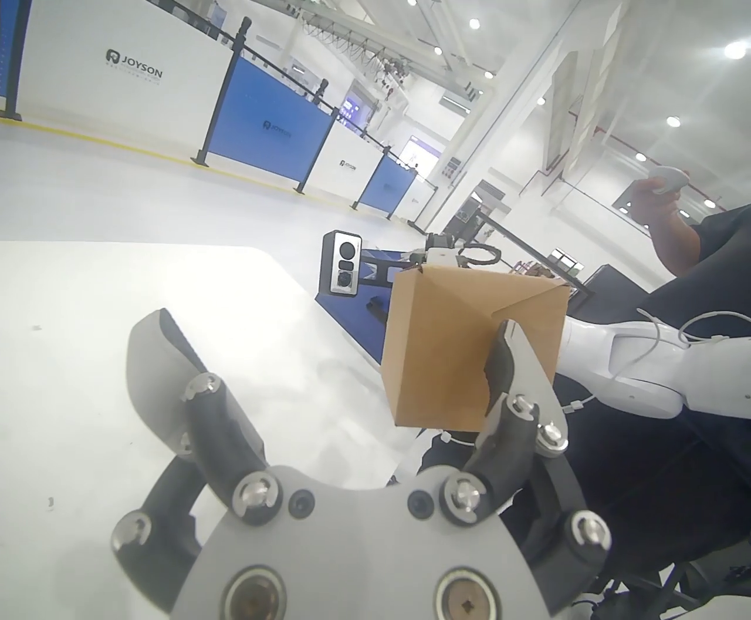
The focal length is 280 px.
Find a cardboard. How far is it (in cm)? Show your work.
Location: (447, 315)
Opposite edges: (462, 429), (483, 270)
Size in pixels = √((483 - 462)² + (429 - 270)²) = 160 px
Actual size ≈ 8.4 cm
Distance = focal length · actual size / size in pixels = 280 · 8.4 / 160 = 14.7 cm
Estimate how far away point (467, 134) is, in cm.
510.5
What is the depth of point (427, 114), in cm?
587.3
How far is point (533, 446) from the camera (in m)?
0.07
